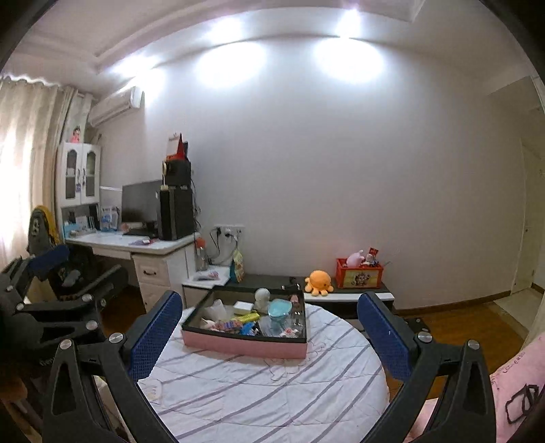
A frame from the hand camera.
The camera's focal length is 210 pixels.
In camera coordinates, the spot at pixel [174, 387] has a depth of twenty-eight centimetres.
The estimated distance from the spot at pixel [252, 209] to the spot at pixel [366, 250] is ninety-five centimetres.
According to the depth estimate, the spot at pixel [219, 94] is one hundred forty-eight centimetres from the camera.
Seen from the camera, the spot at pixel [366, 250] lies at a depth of one hundred fifty-two centimetres.
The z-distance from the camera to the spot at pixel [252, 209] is one hundred sixty centimetres.
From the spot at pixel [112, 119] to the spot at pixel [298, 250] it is two hundred fifty-two centimetres.
